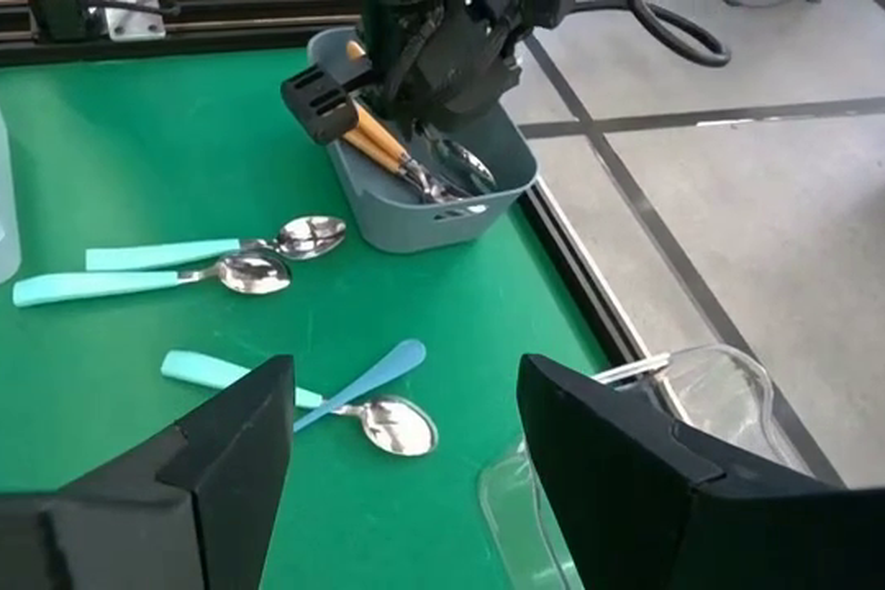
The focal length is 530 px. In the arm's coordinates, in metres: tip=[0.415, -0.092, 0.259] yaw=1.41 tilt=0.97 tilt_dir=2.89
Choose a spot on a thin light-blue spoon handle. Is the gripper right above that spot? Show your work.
Thin light-blue spoon handle: at (145, 256)
Going straight down, the gripper lands at: (332, 562)
Offset right in the picture ≈ -0.148 m
Offset up in the picture ≈ 0.196 m
Picture right, in the arm's axes = (cos(yaw), sin(yaw)) = (cos(1.41), sin(1.41)) = (0.160, 0.987)
Picture up, in the arm's axes = (-sin(yaw), cos(yaw)) = (-0.987, 0.160)
Move = offset right · picture right + offset up · picture up = -0.148 · (0.160, 0.987) + 0.196 · (-0.987, 0.160) = (-0.217, -0.115) m
Goal = tip + move = (0.415, -0.092) + (-0.217, -0.115) = (0.198, -0.207) m
Length of the move = √((-0.217)² + (-0.115)²) = 0.246 m
Lined up (within 0.02 m)? 0.246 ≥ 0.02, so no
